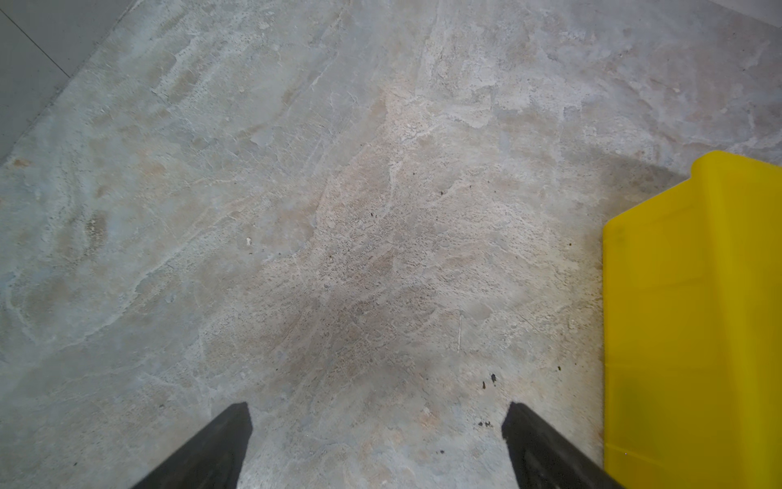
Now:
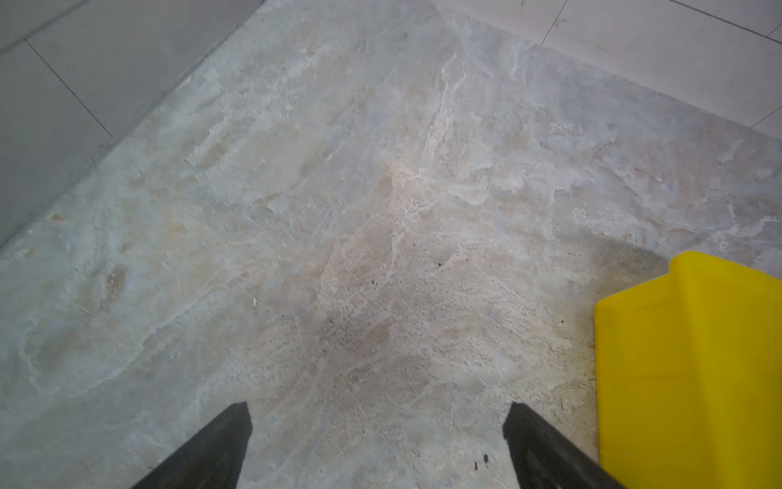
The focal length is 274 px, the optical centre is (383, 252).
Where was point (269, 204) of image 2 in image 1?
[253, 137]
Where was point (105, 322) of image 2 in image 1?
[92, 270]
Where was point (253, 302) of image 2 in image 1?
[247, 241]
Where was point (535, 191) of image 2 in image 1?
[542, 110]
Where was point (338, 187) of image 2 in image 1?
[327, 115]
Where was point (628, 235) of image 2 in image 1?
[641, 152]
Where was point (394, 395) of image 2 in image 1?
[401, 324]
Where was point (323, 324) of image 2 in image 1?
[322, 259]
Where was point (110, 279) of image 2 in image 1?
[90, 226]
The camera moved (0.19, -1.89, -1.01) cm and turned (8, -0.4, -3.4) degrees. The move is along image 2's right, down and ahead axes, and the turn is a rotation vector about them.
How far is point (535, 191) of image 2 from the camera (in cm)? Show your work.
In image 1: (542, 110)
Lens distortion: small, but non-square pixels can throw off triangulation
Depth by eye ≈ 26.4 cm
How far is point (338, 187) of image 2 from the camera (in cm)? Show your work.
In image 1: (327, 115)
Lens distortion: small, but non-square pixels can throw off triangulation
Depth by eye ≈ 23.5 cm
